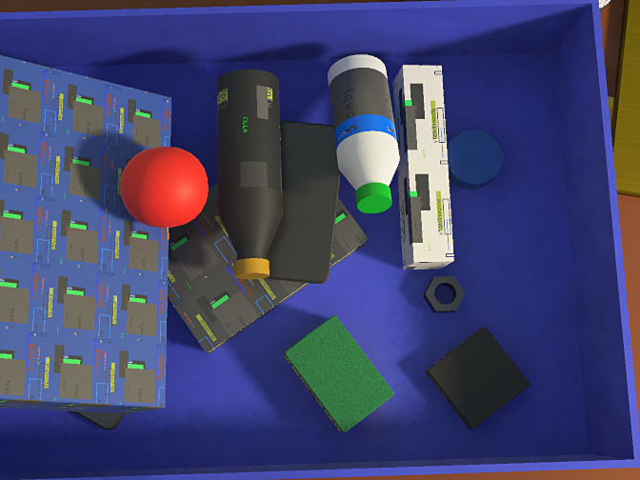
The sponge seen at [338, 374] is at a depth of 34.7 inches.
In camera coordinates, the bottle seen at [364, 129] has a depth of 33.8 inches.
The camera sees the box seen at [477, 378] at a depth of 35.5 inches.
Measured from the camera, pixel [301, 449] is 35.6 inches away.
